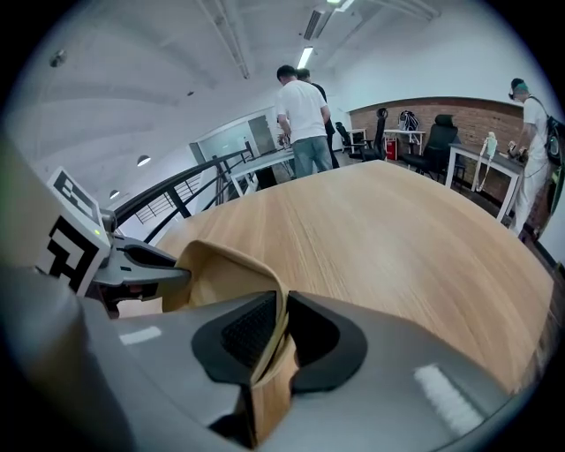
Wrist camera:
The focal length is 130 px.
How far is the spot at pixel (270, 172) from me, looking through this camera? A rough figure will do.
262 cm.
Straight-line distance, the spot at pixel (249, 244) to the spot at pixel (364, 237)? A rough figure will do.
25 cm.
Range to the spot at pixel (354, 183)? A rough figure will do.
40 cm.
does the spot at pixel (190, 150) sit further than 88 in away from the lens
Yes.
